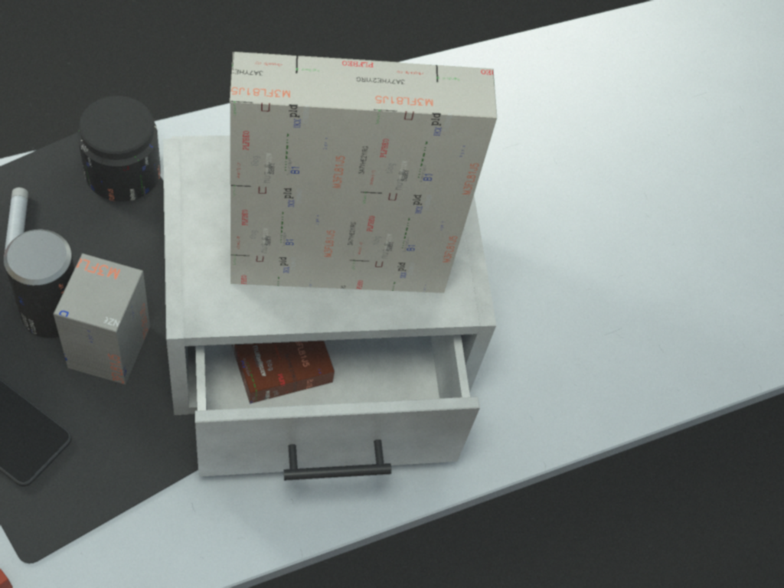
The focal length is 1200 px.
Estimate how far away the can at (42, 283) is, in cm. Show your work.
Physical span ≈ 6.1 cm
Edges: (13, 293), (71, 275)
Span in pixels = √((71 - 13)² + (293 - 275)²) = 61 px
Depth = focal length · physical span / span in pixels = 1200 · 6.1 / 61 = 120.0 cm
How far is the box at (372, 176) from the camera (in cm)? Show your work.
Physical span ≈ 20.8 cm
Edges: (230, 167), (477, 183)
Span in pixels = √((477 - 230)² + (183 - 167)²) = 248 px
Depth = focal length · physical span / span in pixels = 1200 · 20.8 / 248 = 100.6 cm
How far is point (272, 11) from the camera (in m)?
2.530
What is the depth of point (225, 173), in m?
1.219
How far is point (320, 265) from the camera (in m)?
1.127
